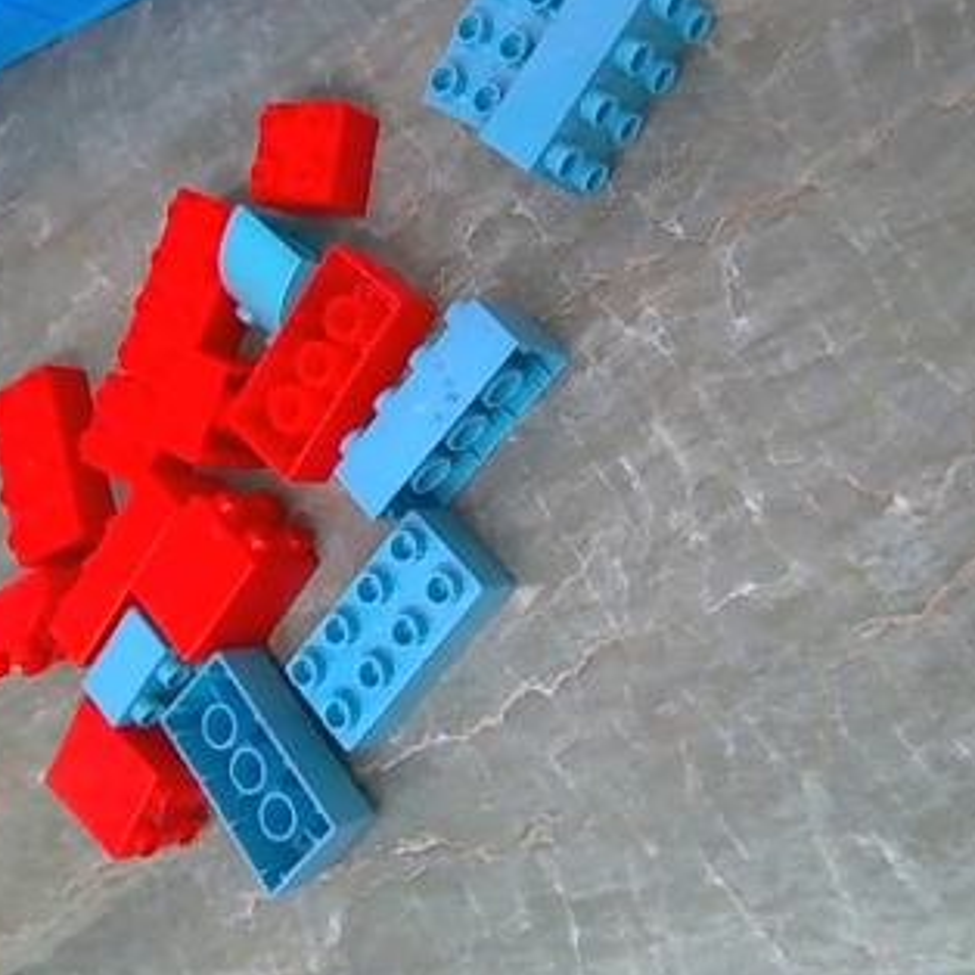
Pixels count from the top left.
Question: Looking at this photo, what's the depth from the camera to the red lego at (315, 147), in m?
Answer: 0.366 m

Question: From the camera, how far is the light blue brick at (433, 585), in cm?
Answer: 32.4 cm

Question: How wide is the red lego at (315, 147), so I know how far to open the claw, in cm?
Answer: 3.5 cm

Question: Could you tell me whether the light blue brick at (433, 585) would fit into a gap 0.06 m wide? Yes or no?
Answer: Yes

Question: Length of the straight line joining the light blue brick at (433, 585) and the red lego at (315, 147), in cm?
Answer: 13.6 cm

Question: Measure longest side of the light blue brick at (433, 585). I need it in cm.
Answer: 6.7 cm

